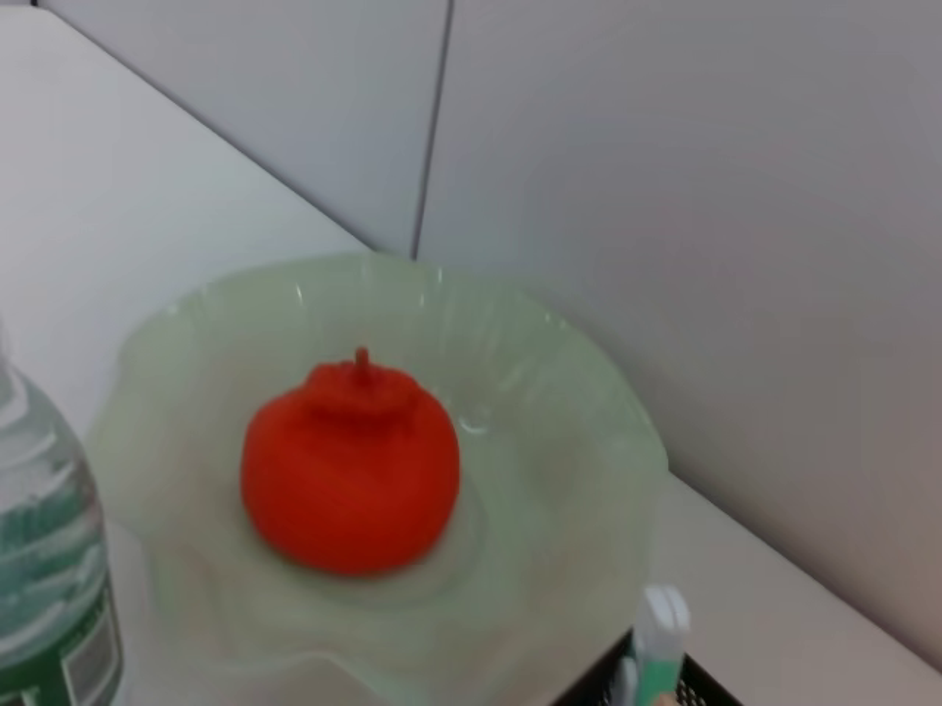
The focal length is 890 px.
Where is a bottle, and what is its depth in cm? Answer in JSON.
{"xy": [44, 587], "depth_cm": 21.9}
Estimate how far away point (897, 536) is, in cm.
37.1
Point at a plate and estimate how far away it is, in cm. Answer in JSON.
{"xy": [589, 440], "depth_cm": 38.0}
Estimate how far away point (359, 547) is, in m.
0.334
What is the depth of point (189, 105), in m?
0.604
